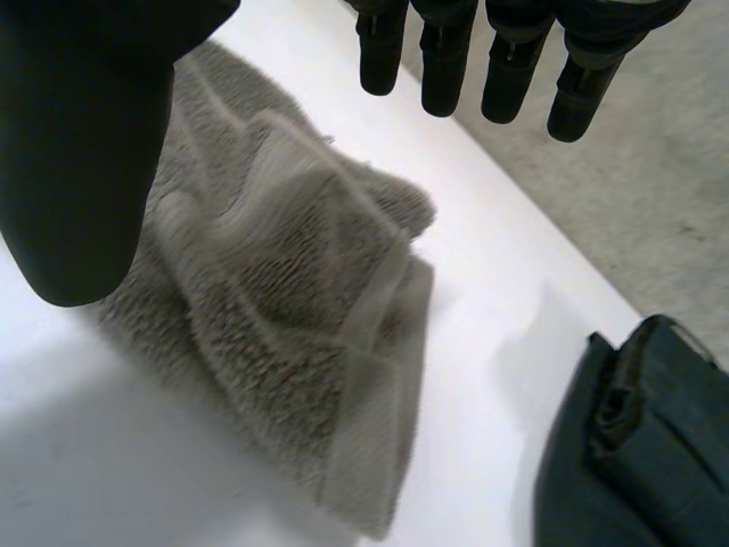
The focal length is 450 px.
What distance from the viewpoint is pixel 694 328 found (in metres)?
0.554

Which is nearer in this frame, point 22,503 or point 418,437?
point 22,503

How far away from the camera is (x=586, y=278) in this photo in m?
0.536

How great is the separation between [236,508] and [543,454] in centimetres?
18.8

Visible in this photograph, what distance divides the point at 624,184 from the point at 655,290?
0.141 meters

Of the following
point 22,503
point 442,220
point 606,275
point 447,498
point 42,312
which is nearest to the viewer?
point 22,503

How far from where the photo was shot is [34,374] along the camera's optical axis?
13.7cm

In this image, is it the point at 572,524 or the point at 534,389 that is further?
the point at 534,389

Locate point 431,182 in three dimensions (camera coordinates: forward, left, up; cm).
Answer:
(43.1, -6.8, 8.3)

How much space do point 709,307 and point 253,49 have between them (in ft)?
1.932

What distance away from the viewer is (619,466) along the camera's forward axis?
0.222 metres

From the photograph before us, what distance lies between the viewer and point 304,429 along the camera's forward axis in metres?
0.150

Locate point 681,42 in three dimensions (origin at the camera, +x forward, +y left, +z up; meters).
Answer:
(0.490, -0.354, 0.250)

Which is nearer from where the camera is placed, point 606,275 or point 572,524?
point 572,524

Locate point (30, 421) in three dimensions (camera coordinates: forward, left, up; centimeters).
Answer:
(12.9, 9.6, -4.4)

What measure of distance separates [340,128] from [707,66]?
41.7 centimetres

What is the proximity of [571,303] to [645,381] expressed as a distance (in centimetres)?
17.6

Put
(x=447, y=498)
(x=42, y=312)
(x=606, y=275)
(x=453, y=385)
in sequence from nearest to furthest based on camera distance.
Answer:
(x=42, y=312), (x=447, y=498), (x=453, y=385), (x=606, y=275)

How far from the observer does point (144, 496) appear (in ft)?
0.436

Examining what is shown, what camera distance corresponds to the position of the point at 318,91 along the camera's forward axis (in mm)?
419

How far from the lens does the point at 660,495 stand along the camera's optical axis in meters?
0.215

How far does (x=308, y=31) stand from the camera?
51.5 centimetres
